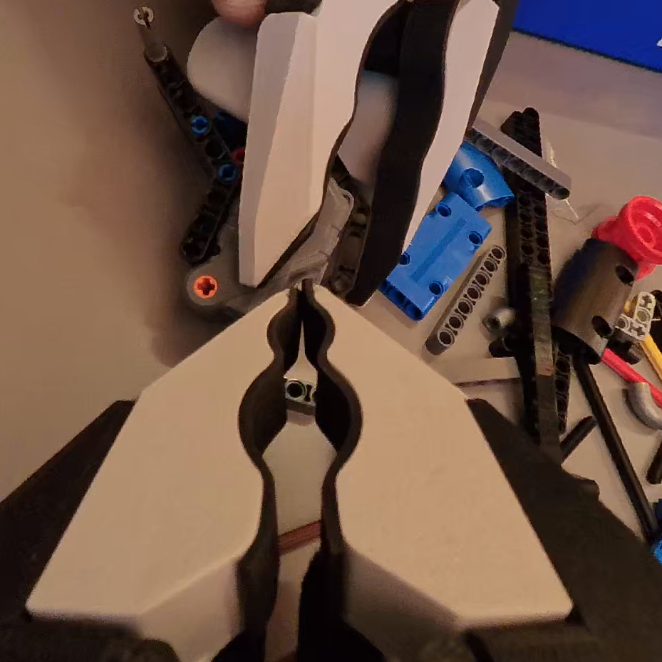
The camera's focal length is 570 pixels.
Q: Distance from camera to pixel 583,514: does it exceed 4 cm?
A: Yes.
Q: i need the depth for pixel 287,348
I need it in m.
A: 0.123 m.
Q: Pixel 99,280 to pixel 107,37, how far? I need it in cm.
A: 10.0 cm.
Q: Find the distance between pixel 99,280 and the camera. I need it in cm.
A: 17.0 cm.
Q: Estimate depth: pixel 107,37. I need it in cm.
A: 20.8 cm.
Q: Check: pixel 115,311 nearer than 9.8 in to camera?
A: Yes.
